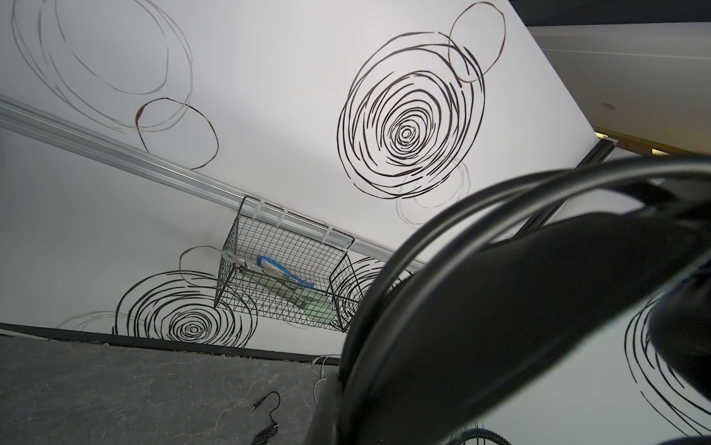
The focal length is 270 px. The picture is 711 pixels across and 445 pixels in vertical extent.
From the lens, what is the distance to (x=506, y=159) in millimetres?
677

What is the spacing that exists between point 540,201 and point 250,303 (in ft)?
2.407

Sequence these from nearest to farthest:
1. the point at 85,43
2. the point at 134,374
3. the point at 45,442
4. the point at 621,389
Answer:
the point at 85,43, the point at 45,442, the point at 134,374, the point at 621,389

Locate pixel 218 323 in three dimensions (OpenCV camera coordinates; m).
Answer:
(-0.365, 0.252, 0.687)

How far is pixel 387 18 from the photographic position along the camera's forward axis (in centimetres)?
45.0

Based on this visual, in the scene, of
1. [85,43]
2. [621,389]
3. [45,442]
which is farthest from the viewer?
[621,389]

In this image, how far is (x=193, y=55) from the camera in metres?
0.405

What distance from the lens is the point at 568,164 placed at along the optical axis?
75.1 cm

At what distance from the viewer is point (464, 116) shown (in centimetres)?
58.2

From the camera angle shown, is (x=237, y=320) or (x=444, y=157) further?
(x=237, y=320)

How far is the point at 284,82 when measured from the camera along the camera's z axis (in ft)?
1.495

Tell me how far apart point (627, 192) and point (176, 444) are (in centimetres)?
72.4

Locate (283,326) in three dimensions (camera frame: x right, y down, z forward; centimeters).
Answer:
(-21.3, 28.8, 76.3)

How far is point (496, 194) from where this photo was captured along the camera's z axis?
8.7 cm

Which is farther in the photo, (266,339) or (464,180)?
(266,339)

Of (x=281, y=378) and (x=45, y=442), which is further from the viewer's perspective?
(x=281, y=378)

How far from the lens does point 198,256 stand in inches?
23.01

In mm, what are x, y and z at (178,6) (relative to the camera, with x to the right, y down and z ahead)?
(-249, -281, 374)

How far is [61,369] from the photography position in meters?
0.484

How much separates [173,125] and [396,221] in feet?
1.638

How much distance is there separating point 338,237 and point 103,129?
1.474 ft

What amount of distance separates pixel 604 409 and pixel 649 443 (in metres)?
0.074

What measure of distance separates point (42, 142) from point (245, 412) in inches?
24.22
